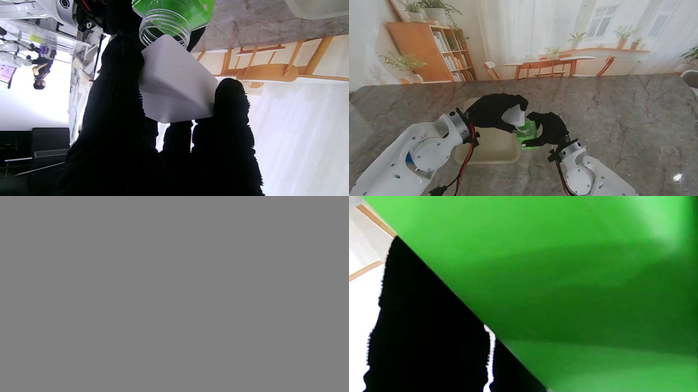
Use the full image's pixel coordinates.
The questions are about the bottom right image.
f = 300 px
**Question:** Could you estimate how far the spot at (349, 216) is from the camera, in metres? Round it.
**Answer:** Somewhere near 0.40 m.

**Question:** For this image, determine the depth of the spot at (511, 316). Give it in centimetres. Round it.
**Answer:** Somewhere near 9 cm.

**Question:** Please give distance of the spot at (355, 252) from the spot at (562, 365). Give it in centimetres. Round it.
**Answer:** approx 39 cm

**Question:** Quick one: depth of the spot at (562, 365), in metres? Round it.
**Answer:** 0.10 m or so.

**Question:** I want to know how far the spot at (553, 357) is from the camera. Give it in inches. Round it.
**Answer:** I'd estimate 4 in.

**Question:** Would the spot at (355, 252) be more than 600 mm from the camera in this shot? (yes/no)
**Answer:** no

